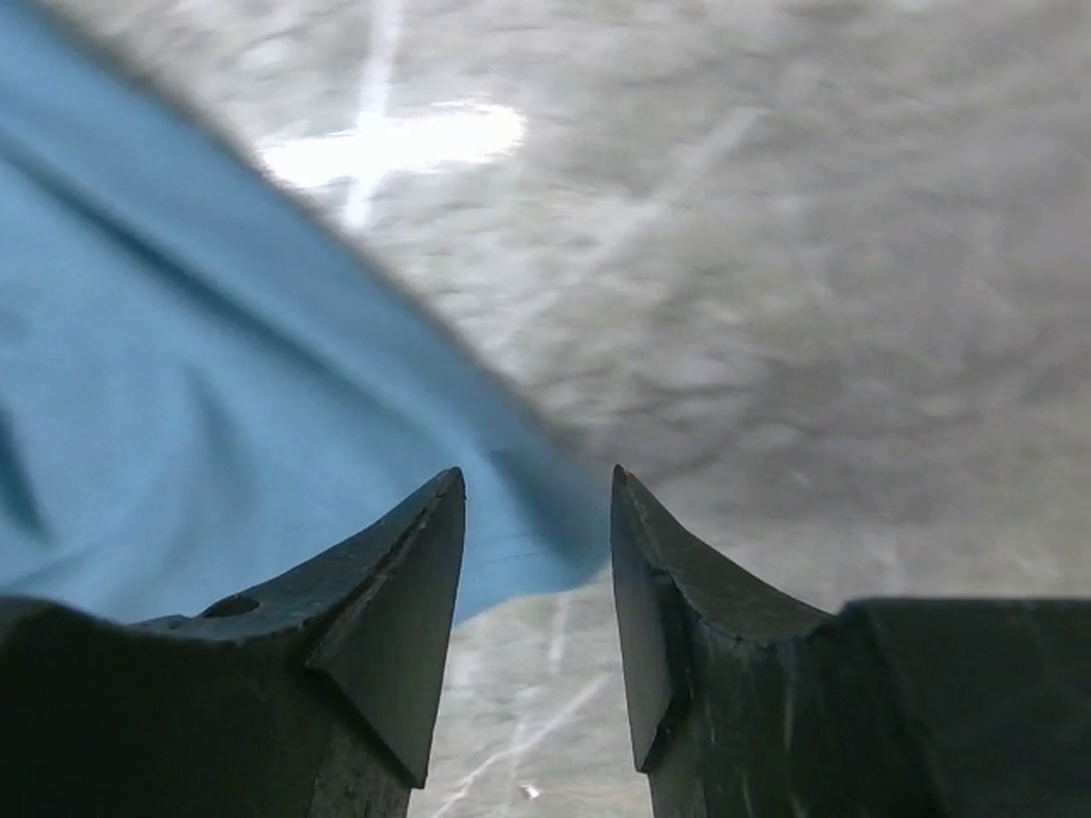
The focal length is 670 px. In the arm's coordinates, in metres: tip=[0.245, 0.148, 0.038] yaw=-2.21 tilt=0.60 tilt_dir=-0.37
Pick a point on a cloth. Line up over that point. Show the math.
Cloth: at (225, 396)
Where the gripper would land: (559, 444)
Error right in the picture: about -0.095 m
Error up in the picture: about 0.009 m
Picture right, in the arm's axes = (cos(yaw), sin(yaw)) = (cos(-2.21), sin(-2.21)) = (-0.597, -0.803)
Picture up, in the arm's axes = (-sin(yaw), cos(yaw)) = (0.803, -0.597)
Move = error right * picture right + error up * picture up = -0.095 * (-0.597, -0.803) + 0.009 * (0.803, -0.597) = (0.064, 0.071) m
Target = tip + move = (0.245, 0.148) + (0.064, 0.071) = (0.309, 0.219) m
Distance to move = sqrt(0.064^2 + 0.071^2) = 0.096 m
Lined up before moving (within 0.02 m)? 0.096 >= 0.02, so no
